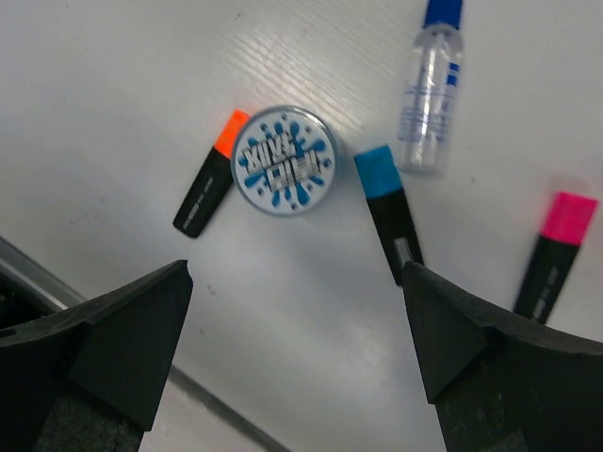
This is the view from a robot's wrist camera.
The orange-capped highlighter located at <212, 183> sits on which side of the fingers, left or right? Answer: left
Range to the blue-capped highlighter located at <380, 178> (centimeters)? Answer: 25.8
By how much should the gripper move forward to bring its tips level with the pink-capped highlighter located at <563, 230> (centimeters)? Answer: 7.7
Does the end effector have to travel left to line up with the blue-capped highlighter located at <380, 178>? Reply YES or NO. Answer: NO
How much does the wrist need to advance for the fingertips to be even with the orange-capped highlighter located at <212, 183> (centimeters)? Answer: 11.8
Which side of the fingers is the pink-capped highlighter located at <563, 230> on, and how far over (centimeters)? Use signs: + is right. Answer: 17.8
